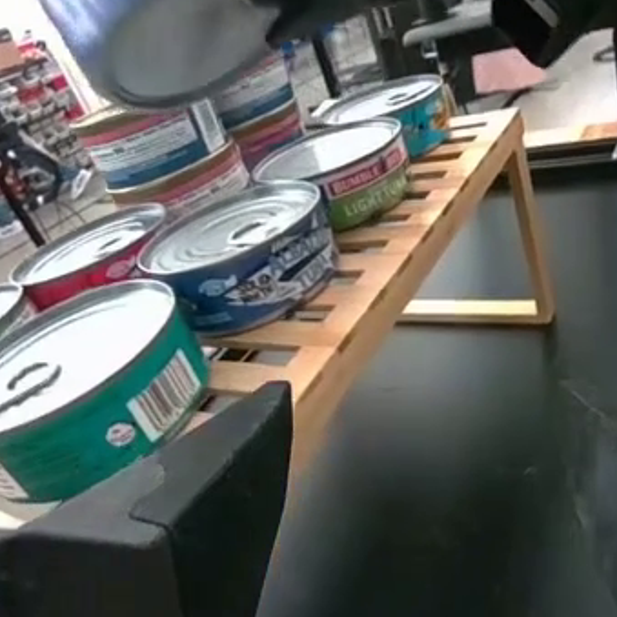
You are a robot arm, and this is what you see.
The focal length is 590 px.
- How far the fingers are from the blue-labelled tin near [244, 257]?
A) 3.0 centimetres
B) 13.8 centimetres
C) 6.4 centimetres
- B
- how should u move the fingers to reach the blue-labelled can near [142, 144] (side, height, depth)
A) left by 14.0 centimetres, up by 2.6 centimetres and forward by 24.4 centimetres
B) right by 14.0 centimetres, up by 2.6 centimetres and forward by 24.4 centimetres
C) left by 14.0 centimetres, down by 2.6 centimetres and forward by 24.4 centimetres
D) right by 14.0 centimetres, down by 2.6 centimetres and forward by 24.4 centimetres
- A
